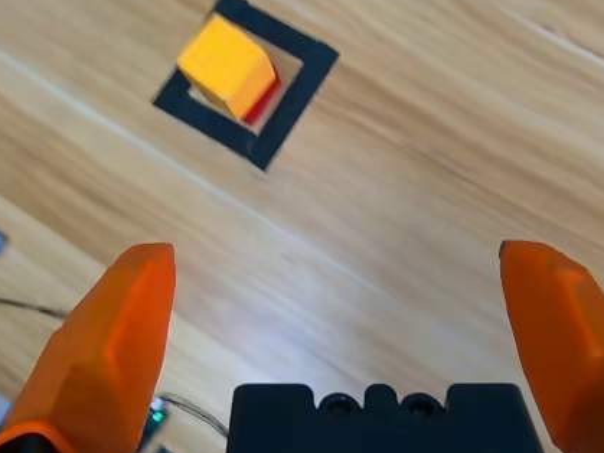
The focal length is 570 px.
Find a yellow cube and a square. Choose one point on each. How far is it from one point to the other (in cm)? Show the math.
Yellow cube: at (224, 62), depth ≈ 33.3 cm
Square: at (260, 146), depth ≈ 40.8 cm
Difference in the image plane ≈ 4.1 cm
Depth difference = 40.8 − 33.3 = 7.5 cm
Straight-line distance = √(difference in the image plane² + depth difference²) = √(4.1² + 7.5²) = 8.5 cm
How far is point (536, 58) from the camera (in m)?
0.39
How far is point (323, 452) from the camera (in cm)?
7.4
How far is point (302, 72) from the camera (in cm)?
41.0
